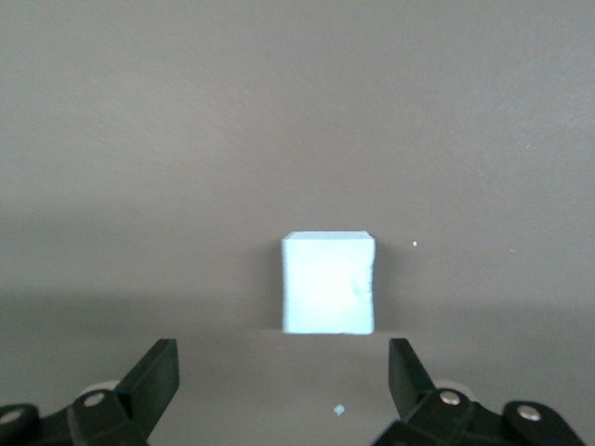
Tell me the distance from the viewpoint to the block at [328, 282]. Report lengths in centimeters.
23.5 cm
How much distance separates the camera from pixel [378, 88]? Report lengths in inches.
11.1 in
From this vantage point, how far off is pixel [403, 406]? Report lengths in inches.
4.9 in
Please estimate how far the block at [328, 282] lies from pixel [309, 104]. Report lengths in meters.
0.143 m
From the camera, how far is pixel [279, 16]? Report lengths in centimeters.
28.4 cm
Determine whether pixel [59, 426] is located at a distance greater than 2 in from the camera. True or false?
true
